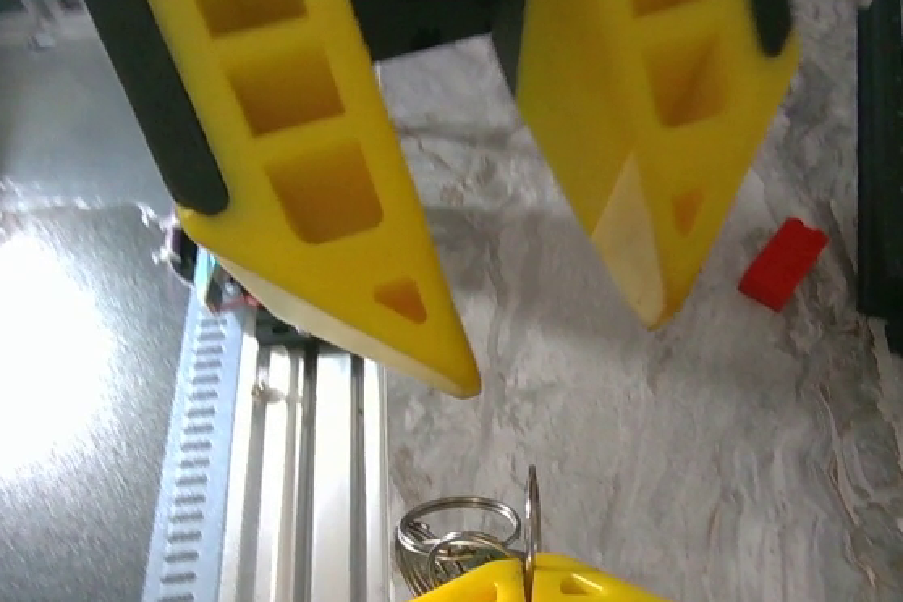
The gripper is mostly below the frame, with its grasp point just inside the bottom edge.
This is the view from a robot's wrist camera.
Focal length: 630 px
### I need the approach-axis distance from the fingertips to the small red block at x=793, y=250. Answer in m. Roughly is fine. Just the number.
0.34

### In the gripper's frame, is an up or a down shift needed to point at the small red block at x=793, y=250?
down

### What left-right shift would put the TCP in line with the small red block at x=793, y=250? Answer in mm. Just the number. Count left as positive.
-184

